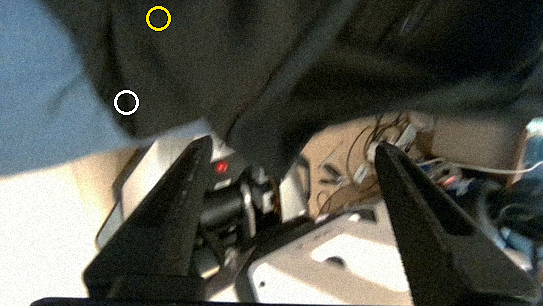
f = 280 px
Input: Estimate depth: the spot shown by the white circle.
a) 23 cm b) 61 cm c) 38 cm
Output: a
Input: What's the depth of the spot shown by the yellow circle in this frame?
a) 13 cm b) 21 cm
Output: b
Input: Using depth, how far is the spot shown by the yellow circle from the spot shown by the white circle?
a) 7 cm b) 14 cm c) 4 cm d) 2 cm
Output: a
